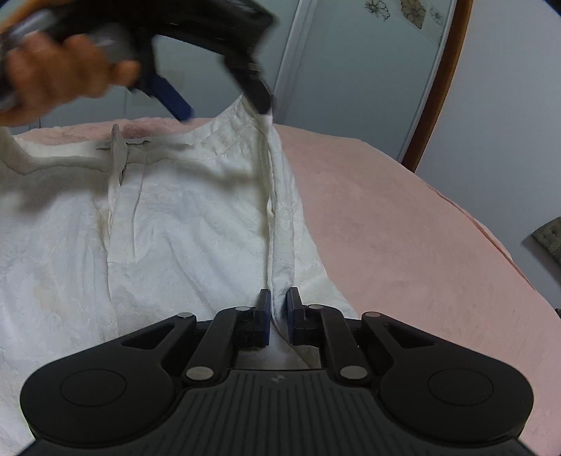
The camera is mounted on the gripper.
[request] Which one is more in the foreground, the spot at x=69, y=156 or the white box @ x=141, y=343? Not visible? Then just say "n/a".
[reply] n/a
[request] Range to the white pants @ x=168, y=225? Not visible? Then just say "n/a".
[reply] Around 157 mm
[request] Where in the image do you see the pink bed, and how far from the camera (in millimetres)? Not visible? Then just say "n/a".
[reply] x=403, y=228, 248 mm
